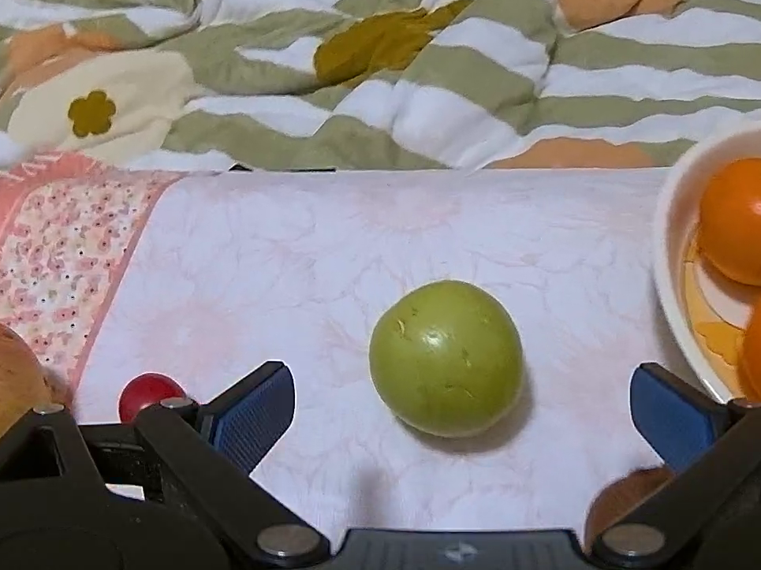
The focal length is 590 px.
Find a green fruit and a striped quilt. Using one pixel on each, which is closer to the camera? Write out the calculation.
Green fruit: pixel (448, 366), depth ≈ 19.1 cm
Striped quilt: pixel (338, 24), depth ≈ 73.4 cm
Comparison: 19.1 < 73.4
Closer: green fruit
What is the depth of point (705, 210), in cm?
24.0
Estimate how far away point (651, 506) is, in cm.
6.5
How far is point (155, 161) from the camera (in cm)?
60.5
